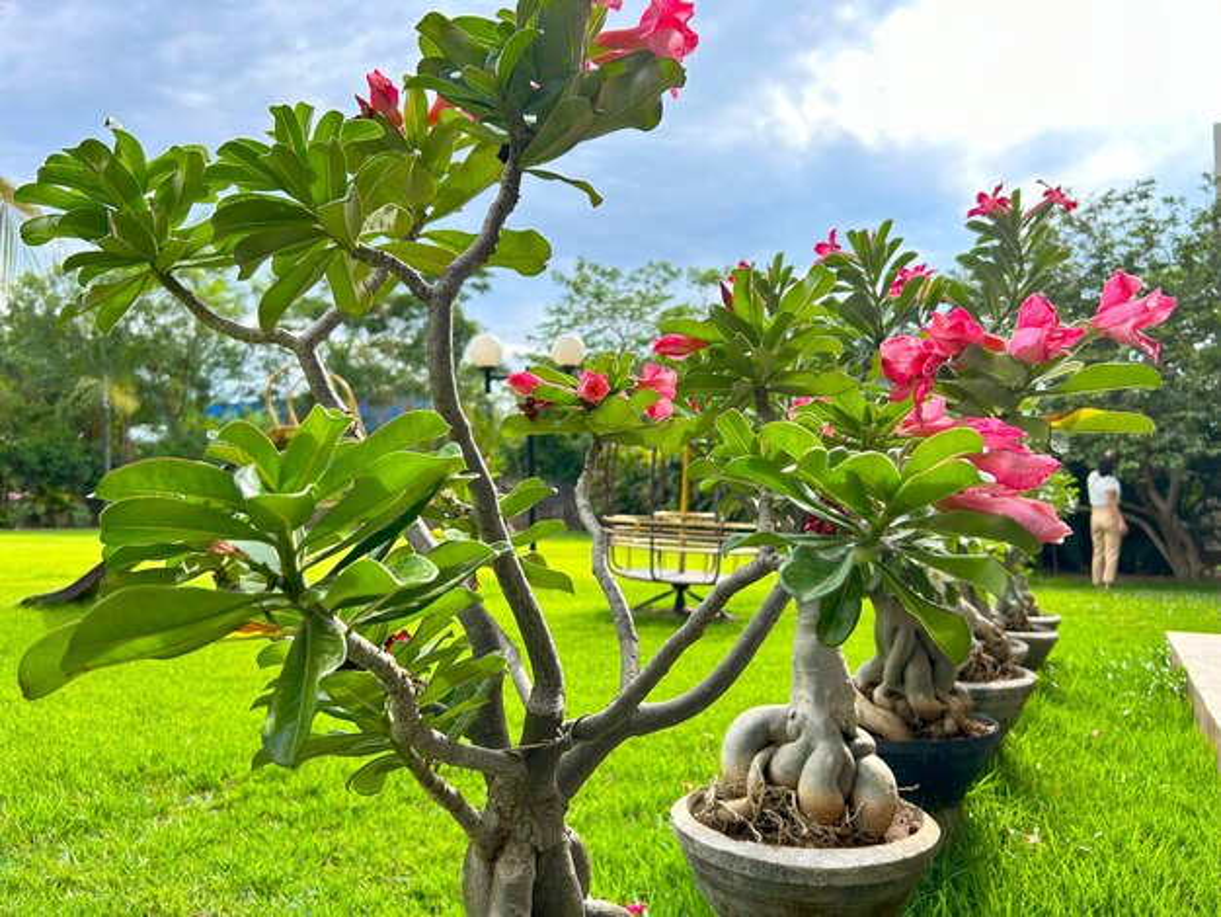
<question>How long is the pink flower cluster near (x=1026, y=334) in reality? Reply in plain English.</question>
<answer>About 32 cm.</answer>
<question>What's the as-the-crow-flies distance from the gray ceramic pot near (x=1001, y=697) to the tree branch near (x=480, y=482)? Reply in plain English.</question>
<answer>roughly 182 cm</answer>
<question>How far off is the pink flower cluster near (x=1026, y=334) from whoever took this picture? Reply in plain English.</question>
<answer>Approximately 148 cm.</answer>
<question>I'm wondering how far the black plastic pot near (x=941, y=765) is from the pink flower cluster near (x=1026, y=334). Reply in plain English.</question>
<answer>121 cm</answer>
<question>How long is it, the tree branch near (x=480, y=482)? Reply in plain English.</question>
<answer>I'd say 60 cm.</answer>
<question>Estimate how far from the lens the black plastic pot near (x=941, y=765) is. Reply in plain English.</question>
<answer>247 cm or so.</answer>
